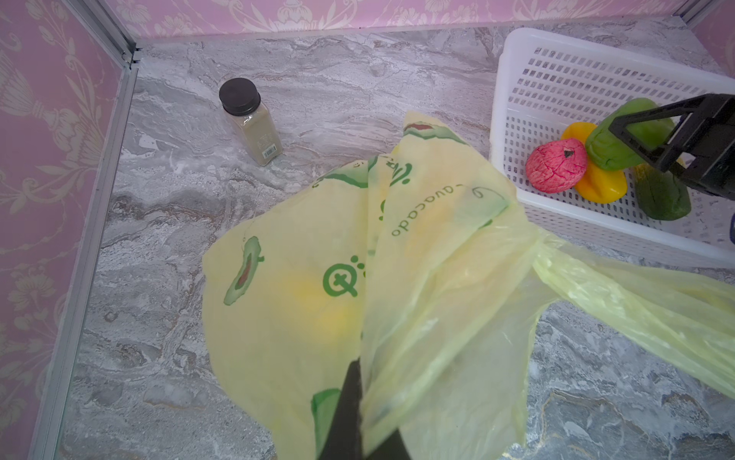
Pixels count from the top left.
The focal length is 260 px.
<question>Would it be wrong to deny that the small bottle seen at (249, 112) is to the right of the yellow pepper seen at (601, 186), from the camera's perspective?
a) no
b) yes</question>
<answer>a)</answer>
<question>Put a dot at the midpoint of the green pepper seen at (608, 152) and the small bottle seen at (249, 112): is the green pepper seen at (608, 152) to the dot's right or left?
a) left
b) right</question>
<answer>b)</answer>
<question>In the picture, is moving to the yellow pepper seen at (601, 186) from the centre a move away from or towards the right edge?
a) away from
b) towards</question>
<answer>b)</answer>
<question>Suppose the image is a map with north at the bottom. Is the yellow pepper seen at (601, 186) north of the small bottle seen at (249, 112)?
a) yes
b) no</question>
<answer>a)</answer>
